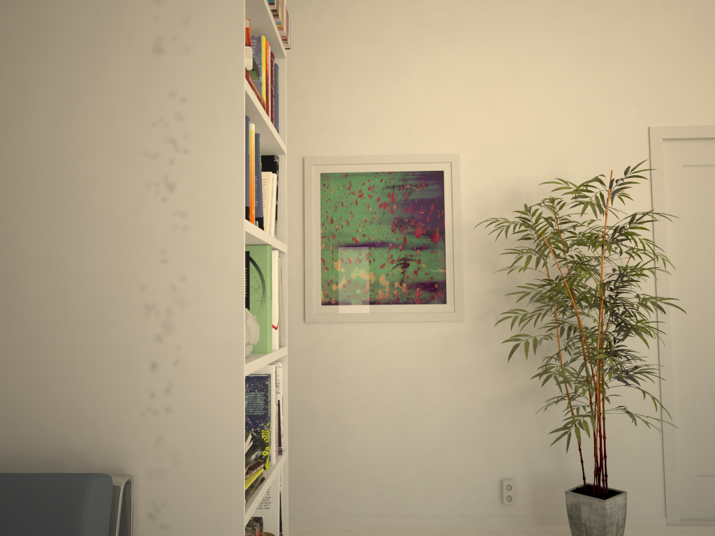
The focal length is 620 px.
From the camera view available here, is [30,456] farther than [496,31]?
No

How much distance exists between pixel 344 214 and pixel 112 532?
2132 millimetres

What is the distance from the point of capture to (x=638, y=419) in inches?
124

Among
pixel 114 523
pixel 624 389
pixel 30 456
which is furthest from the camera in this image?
pixel 624 389

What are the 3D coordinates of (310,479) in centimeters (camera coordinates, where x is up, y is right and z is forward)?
(-111, -24, 318)

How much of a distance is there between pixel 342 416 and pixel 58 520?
2038 millimetres

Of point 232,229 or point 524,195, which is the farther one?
point 524,195

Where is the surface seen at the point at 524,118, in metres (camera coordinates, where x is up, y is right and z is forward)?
(0.77, 0.88, 3.27)

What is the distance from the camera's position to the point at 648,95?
325cm

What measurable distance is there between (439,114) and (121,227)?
2.15 metres

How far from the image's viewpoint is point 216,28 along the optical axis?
1.55 m

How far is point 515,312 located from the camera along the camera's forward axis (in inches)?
117

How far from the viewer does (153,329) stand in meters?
1.50

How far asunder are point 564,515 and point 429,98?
226 cm

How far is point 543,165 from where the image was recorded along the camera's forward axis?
3247 mm

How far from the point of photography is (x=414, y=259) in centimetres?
322

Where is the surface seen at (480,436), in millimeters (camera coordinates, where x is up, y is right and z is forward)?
(-886, 630, 3167)

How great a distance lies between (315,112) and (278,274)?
1.54m

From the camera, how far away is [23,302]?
1519mm

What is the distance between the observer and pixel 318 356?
10.6 ft

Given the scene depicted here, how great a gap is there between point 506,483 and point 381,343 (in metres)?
0.94

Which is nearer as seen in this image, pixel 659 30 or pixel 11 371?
pixel 11 371

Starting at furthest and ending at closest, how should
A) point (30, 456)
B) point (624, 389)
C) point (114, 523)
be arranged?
1. point (624, 389)
2. point (30, 456)
3. point (114, 523)
